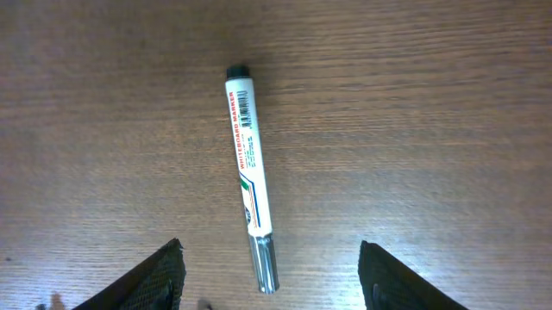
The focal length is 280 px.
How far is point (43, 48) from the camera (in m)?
0.18
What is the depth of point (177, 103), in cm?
17.9
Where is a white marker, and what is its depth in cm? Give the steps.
Location: (240, 93)
Opposite edges: (236, 65), (269, 293)
Size in the image = sqrt((269 - 236)**2 + (293 - 65)**2) = 230 px
True size ~ 14.1 cm
Distance = focal length * true size / size in the image = 280 * 14.1 / 230 = 17.2 cm
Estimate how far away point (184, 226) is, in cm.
18.8
